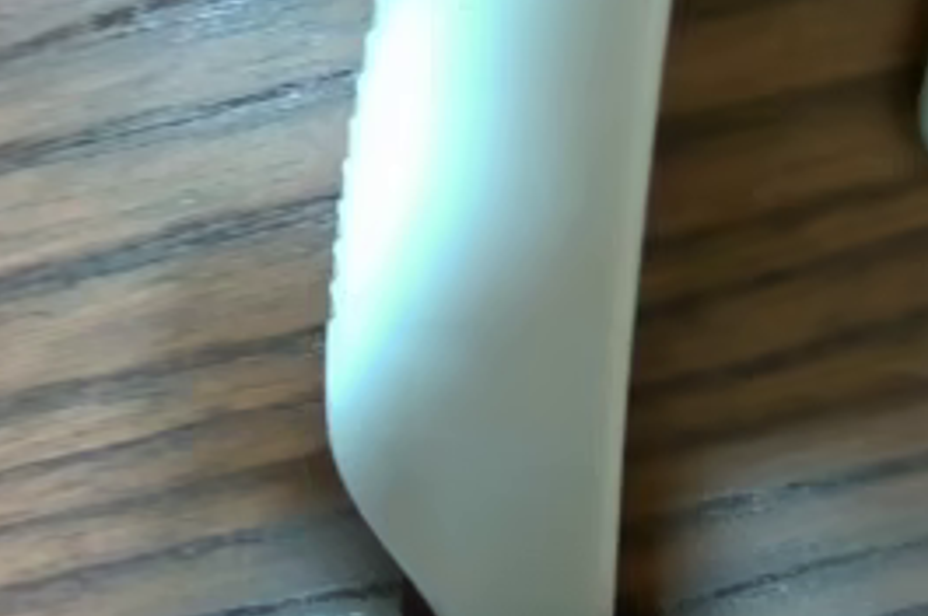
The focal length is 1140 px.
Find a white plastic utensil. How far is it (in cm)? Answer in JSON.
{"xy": [509, 85], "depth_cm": 7.7}
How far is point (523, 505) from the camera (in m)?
0.087
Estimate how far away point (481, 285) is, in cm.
8.1
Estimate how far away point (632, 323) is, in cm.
8.4
